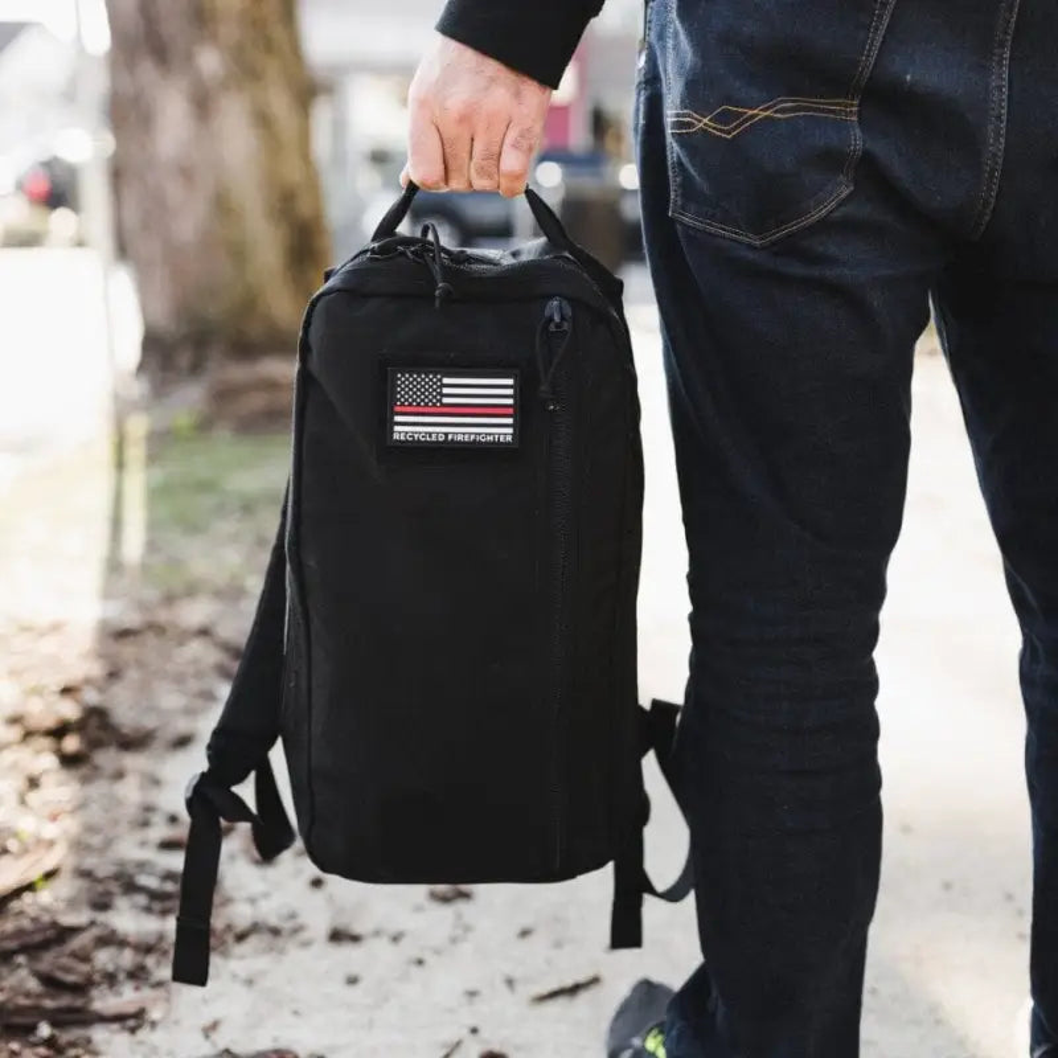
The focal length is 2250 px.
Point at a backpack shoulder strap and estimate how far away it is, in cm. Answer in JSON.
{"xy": [232, 769], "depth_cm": 174.1}
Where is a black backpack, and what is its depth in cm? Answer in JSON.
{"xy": [451, 589], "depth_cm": 157.0}
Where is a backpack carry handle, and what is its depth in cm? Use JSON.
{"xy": [530, 196], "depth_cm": 162.6}
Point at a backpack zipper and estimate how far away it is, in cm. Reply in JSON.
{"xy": [560, 540], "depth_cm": 156.6}
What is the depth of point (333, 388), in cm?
155.9
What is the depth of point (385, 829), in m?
1.610
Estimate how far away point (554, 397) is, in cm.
154.9
